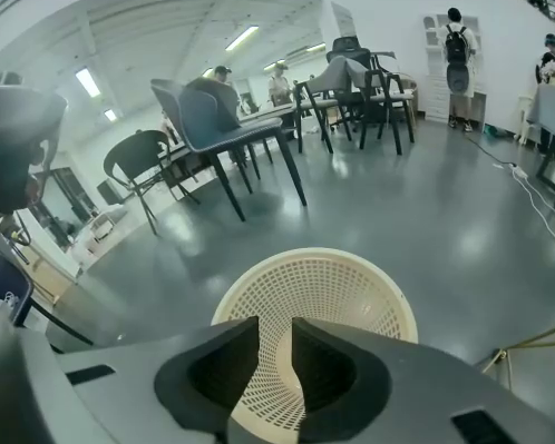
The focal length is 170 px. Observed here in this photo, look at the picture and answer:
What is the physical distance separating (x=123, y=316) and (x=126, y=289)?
21.4 centimetres

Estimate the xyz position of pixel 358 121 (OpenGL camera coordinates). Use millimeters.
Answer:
(1259, 1571, -2310)

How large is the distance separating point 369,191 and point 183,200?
5.422 feet

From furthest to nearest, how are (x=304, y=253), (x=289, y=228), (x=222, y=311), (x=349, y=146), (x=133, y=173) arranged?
(x=349, y=146) → (x=133, y=173) → (x=289, y=228) → (x=304, y=253) → (x=222, y=311)

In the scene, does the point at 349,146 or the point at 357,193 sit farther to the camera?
the point at 349,146

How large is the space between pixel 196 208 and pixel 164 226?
1.080 ft

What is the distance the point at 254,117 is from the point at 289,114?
656 millimetres

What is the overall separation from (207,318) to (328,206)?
2.498 ft

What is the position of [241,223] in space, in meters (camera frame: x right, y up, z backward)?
(-0.210, -0.005, -0.961)

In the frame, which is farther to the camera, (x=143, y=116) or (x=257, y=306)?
(x=143, y=116)

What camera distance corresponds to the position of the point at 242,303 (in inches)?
10.79

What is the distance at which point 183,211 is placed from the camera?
54.08 inches

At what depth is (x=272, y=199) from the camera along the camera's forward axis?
1086 millimetres

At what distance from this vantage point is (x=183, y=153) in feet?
4.953

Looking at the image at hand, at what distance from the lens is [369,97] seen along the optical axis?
1090 millimetres

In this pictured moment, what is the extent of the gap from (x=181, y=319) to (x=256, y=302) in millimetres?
486

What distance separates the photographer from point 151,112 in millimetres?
4196

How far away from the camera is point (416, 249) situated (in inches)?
20.85

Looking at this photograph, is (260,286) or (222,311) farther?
(260,286)

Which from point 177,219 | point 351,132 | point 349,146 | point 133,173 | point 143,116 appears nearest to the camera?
point 133,173

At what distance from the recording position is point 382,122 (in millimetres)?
1516

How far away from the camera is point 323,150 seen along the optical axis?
1.641 meters

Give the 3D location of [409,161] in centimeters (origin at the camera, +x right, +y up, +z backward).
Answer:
(100.1, 46.9, -107.4)
